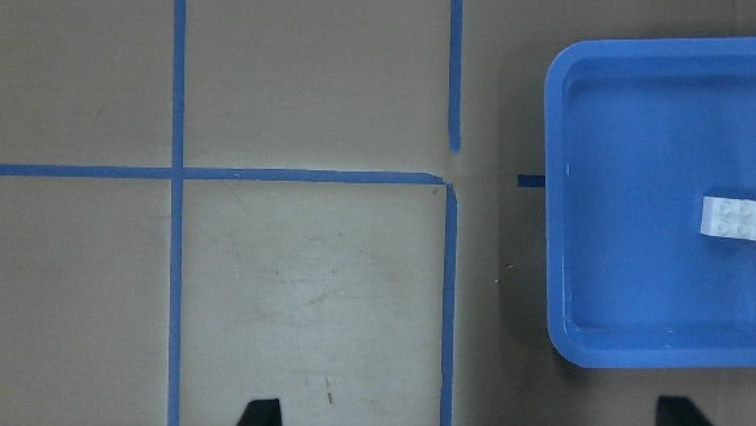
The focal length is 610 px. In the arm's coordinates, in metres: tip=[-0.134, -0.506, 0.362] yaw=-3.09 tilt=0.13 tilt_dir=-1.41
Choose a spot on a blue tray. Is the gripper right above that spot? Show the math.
Blue tray: at (663, 123)
Spot straight below the gripper: (449, 256)
Offset right in the image ≈ 0.186 m
Offset up in the image ≈ 0.111 m
Image right, in the arm's axes = (cos(yaw), sin(yaw)) = (cos(-3.09), sin(-3.09)) = (-0.999, -0.052)
Image up, in the arm's axes = (-sin(yaw), cos(yaw)) = (0.052, -0.999)
Move = offset right · image right + offset up · image up = 0.186 · (-0.999, -0.052) + 0.111 · (0.052, -0.999) = (-0.180, -0.121) m
New position = tip + move = (-0.134, -0.506) + (-0.180, -0.121) = (-0.314, -0.627) m
Length of the move = √((-0.180)² + (-0.121)²) = 0.217 m
Lined up (within 0.02 m)? 0.217 ≥ 0.02, so no
